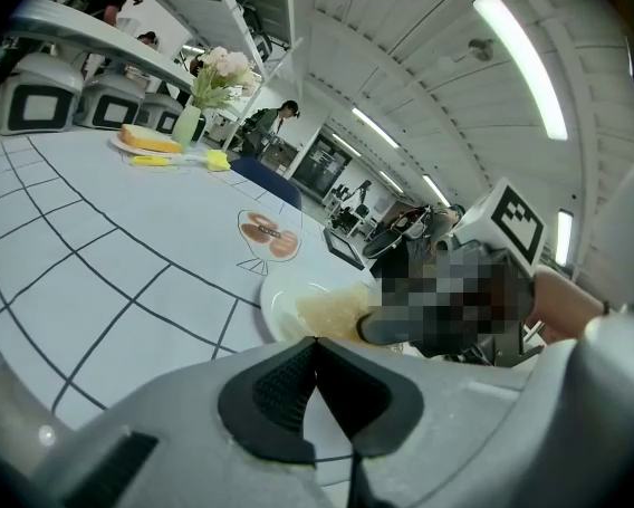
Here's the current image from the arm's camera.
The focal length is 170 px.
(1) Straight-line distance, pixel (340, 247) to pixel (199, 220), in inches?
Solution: I get 14.4 in.
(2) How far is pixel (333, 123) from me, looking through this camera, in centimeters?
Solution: About 380.6 cm.
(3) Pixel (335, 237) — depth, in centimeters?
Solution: The camera is 54.9 cm from pixel (335, 237).
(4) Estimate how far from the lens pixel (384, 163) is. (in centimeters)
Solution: The camera is 400.3 cm from pixel (384, 163).
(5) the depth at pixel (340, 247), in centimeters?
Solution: Roughly 48.1 cm from the viewpoint.
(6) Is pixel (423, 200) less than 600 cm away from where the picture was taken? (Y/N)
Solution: Y
